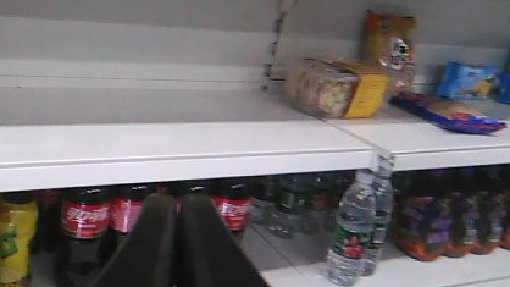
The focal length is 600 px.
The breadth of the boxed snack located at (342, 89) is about 4.3 inches.
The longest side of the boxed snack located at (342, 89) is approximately 7.2 inches.
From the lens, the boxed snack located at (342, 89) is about 43.2 inches away.
